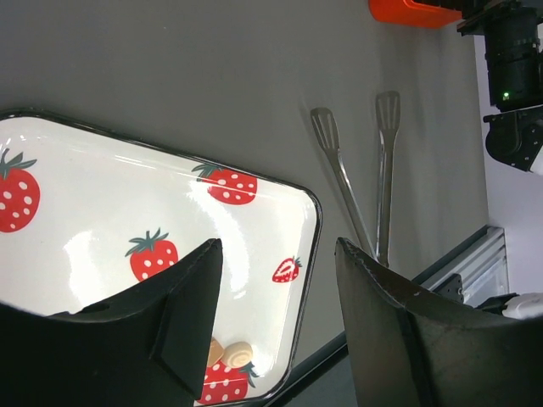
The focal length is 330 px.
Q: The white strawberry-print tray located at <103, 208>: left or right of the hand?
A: Left
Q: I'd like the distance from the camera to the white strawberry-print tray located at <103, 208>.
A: ~0.30 m
